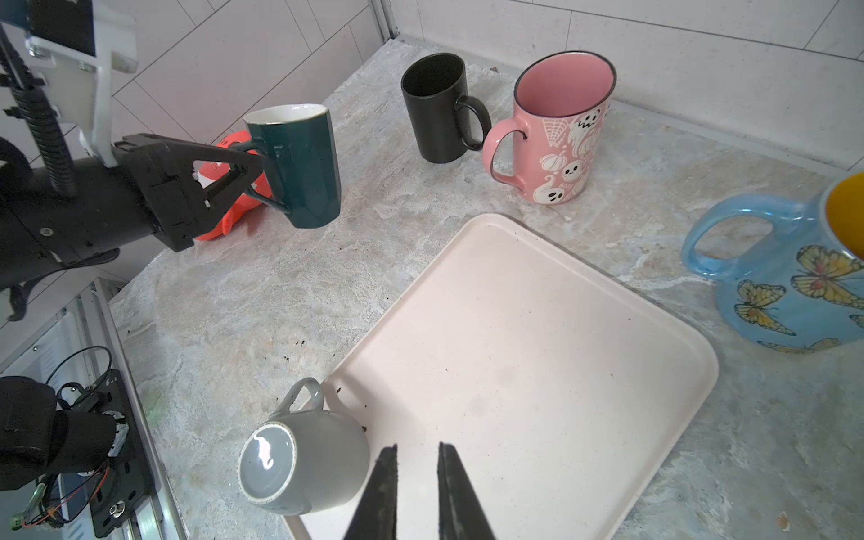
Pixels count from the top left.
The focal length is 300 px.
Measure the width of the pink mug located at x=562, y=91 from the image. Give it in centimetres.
8.6 cm
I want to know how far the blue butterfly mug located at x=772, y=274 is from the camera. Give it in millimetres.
222 mm
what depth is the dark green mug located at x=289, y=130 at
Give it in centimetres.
26.9 cm
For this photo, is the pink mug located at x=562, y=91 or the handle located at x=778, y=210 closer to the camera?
the handle
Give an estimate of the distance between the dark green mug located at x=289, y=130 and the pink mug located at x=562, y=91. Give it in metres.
0.278 m
